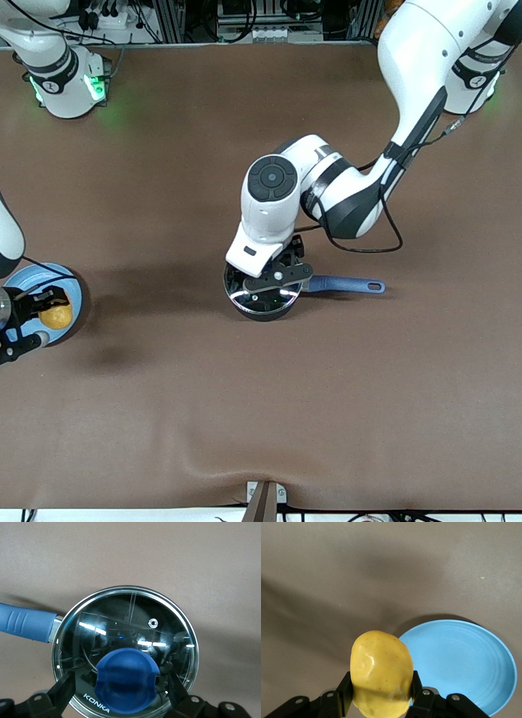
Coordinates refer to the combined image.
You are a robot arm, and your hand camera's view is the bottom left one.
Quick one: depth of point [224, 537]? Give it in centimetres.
Roughly 25.3 centimetres.
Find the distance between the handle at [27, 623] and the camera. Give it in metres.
Roughly 0.176 metres.
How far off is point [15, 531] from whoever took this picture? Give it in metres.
Roughly 0.239 metres.
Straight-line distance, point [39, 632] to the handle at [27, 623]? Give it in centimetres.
Roughly 1.6 centimetres.
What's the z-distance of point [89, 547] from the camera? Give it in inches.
Roughly 9.7 inches.
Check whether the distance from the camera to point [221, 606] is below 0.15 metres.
No.
